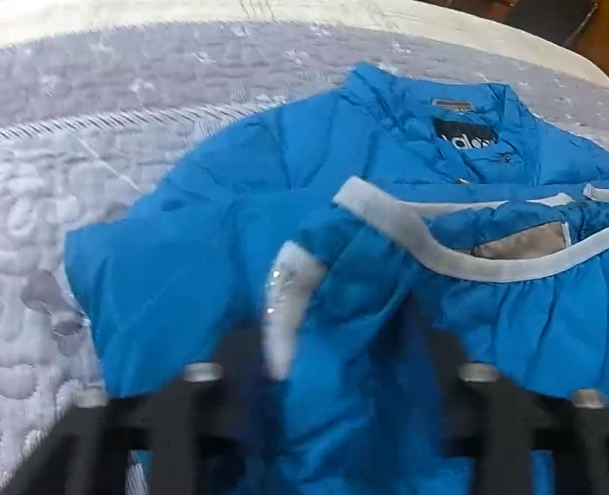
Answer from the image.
Depth estimate for pixel (179, 117), please.
Answer: Approx. 9 inches.
How far does the camera sit from pixel (322, 236)?
Answer: Approx. 4 inches.
Which one is closer to the lens, pixel (299, 409) or pixel (129, 288), in this image?
Answer: Pixel (299, 409).
How far are pixel (155, 237) and pixel (129, 288) from each other?
Answer: Approx. 1 inch.
Tell me how far into the scene pixel (353, 160) sits, measured from the camera.
Answer: Approx. 8 inches.
Can you tell how far pixel (155, 237) is from the camera?
Answer: Approx. 5 inches.
What's the depth to pixel (311, 17)?
Answer: Approx. 14 inches.
Estimate the true distance between pixel (299, 409) and pixel (322, 236).
Answer: Approx. 2 inches.
